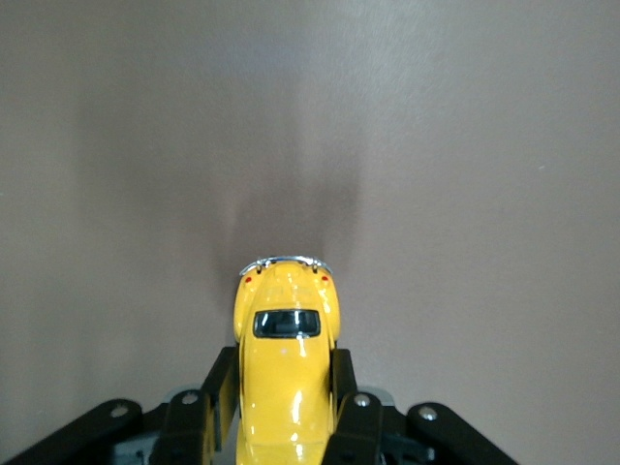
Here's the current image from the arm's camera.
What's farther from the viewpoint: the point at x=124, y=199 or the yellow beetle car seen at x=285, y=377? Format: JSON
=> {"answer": "point at x=124, y=199"}
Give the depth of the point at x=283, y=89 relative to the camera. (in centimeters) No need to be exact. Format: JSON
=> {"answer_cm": 19}
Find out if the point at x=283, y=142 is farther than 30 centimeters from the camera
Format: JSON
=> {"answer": false}
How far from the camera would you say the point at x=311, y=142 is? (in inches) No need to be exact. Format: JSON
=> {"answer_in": 8}
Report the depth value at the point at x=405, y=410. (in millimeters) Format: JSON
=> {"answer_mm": 211}
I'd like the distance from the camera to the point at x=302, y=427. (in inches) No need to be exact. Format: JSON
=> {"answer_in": 6}
